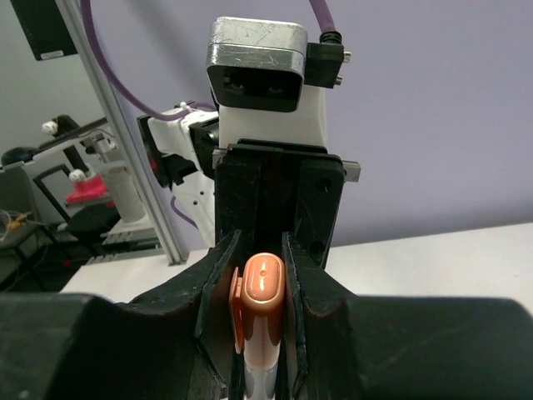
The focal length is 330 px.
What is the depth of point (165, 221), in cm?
78.8
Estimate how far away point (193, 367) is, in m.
0.070
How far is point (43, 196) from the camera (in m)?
2.271
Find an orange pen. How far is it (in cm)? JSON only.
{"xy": [256, 293], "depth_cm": 9.8}
